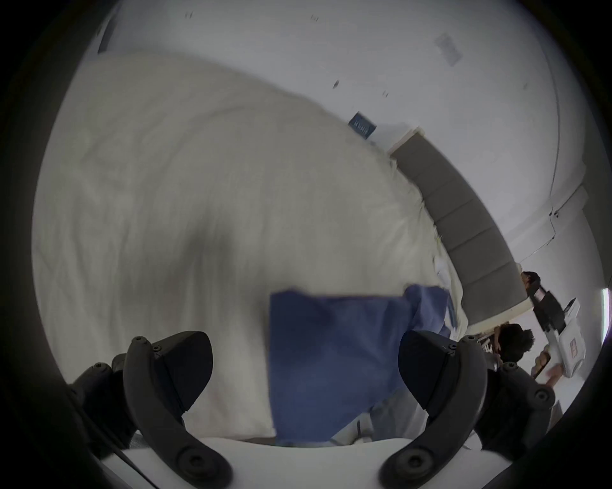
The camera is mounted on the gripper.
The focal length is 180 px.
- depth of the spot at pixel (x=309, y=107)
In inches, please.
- 24.9in
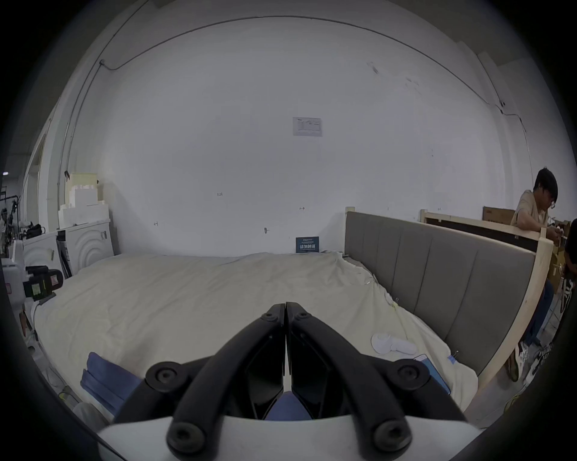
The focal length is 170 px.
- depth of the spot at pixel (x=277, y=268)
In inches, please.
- 37.0in
